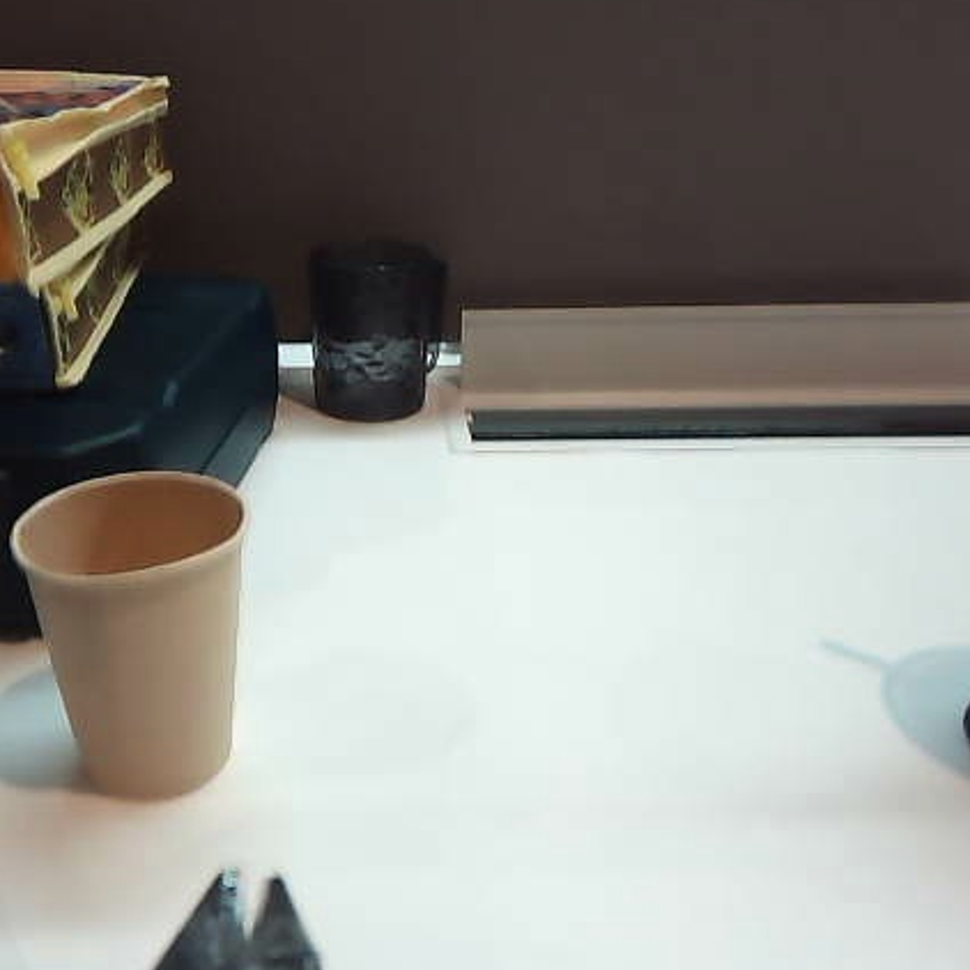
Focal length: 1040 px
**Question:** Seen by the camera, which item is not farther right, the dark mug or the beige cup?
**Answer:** the beige cup

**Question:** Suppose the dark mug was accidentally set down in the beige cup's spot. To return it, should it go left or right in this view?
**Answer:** right

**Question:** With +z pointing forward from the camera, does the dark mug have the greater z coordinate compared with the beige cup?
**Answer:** yes

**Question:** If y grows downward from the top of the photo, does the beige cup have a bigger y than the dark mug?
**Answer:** yes

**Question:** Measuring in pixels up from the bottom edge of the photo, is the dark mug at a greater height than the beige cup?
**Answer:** yes

